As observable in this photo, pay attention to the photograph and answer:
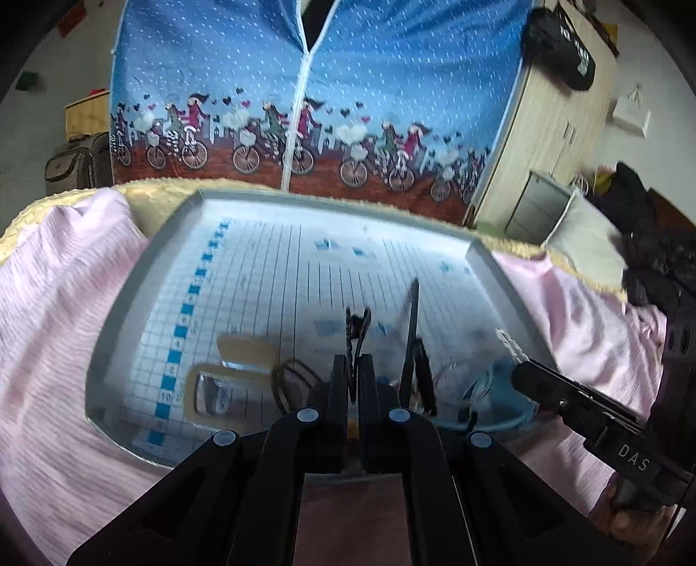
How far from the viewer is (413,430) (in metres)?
0.070

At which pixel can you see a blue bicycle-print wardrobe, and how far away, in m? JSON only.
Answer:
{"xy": [305, 87], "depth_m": 0.620}

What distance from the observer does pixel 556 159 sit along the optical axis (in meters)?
0.883

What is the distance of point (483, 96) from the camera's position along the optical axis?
667mm

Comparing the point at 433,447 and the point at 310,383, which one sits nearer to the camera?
the point at 433,447

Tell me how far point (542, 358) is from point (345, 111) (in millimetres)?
813

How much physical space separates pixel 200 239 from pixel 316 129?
2.218ft

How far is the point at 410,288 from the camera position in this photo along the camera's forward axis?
0.845 ft

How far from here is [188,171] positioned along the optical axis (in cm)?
72.9

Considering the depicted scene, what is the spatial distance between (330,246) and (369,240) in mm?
53

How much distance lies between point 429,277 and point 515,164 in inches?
42.31

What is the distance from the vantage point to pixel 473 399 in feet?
0.526

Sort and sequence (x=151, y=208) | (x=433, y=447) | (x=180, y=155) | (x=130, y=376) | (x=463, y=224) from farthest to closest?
1. (x=463, y=224)
2. (x=180, y=155)
3. (x=151, y=208)
4. (x=130, y=376)
5. (x=433, y=447)

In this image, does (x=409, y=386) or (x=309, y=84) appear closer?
(x=409, y=386)

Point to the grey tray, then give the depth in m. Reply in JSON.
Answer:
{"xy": [131, 305], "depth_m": 0.139}

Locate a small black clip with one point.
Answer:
[357, 325]

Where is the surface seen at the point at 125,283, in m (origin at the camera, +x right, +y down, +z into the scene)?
(-0.155, -0.007, 0.136)

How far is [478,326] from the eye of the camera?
0.244m

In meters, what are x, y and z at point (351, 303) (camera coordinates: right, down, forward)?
(0.001, 0.008, 0.222)

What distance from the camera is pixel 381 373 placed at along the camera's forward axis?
18.1 cm
